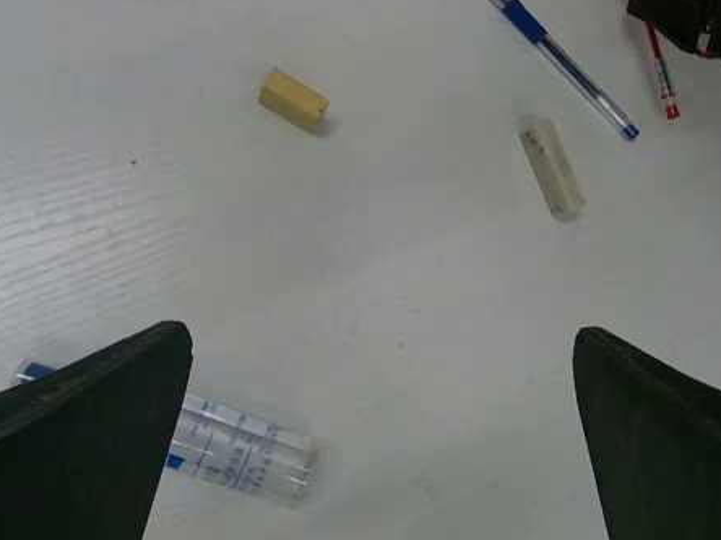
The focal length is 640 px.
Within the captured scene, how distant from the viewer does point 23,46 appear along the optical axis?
309mm

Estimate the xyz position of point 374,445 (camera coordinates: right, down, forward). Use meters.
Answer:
(0.007, 0.087, 0.317)

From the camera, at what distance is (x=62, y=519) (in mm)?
100

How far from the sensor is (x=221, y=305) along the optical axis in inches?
12.25

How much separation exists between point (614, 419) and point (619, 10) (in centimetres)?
36.2

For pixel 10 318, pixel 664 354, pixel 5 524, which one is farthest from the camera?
pixel 664 354

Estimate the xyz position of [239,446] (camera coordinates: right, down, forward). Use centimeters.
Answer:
(-5.2, 7.6, 27.7)

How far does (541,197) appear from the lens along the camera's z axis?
0.362 metres

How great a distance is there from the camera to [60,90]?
12.20 inches

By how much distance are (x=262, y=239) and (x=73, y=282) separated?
0.088m

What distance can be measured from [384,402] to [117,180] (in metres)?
0.169

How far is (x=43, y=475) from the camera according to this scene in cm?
9.4

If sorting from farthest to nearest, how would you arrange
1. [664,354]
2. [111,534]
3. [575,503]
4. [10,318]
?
[664,354] → [575,503] → [10,318] → [111,534]

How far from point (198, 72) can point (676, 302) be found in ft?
0.992

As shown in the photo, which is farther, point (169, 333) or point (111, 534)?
point (169, 333)

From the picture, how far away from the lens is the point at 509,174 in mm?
359

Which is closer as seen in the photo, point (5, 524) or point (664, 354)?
point (5, 524)

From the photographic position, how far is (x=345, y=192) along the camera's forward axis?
335 millimetres

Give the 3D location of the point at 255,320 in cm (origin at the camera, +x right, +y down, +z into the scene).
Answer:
(-5.1, 2.4, 31.4)

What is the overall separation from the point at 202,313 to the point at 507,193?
0.178 meters

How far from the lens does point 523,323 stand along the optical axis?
1.138 ft

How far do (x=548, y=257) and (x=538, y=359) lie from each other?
5.9 centimetres

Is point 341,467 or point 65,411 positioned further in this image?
point 341,467
